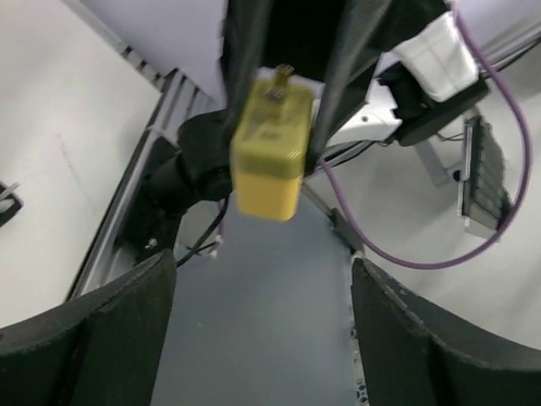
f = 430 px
Tell me how far the end effector's fingertips are from the yellow plug near 270,140. [centimetres] Reply in plain English.
roughly 4.4 centimeters
